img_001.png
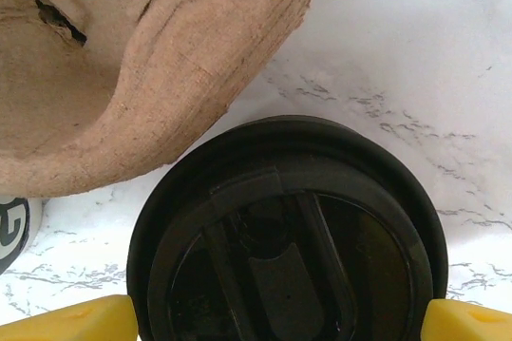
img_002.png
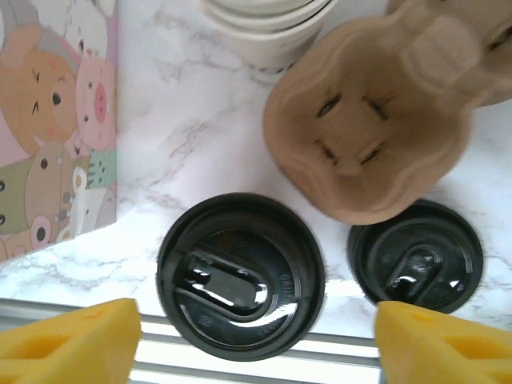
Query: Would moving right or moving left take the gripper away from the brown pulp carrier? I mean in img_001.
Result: Right
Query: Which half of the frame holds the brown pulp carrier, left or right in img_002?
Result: Right
